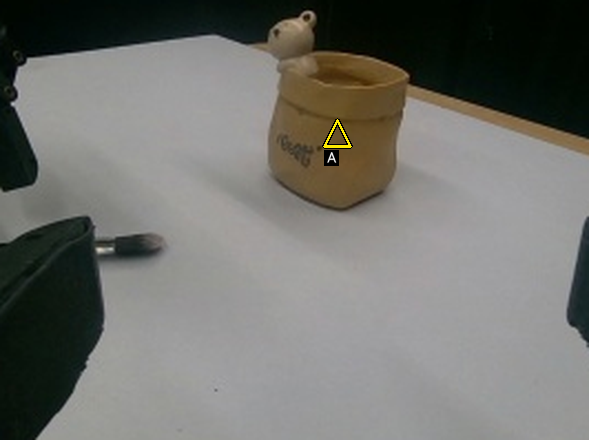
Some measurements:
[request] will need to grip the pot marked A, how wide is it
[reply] roughly 0.076 metres
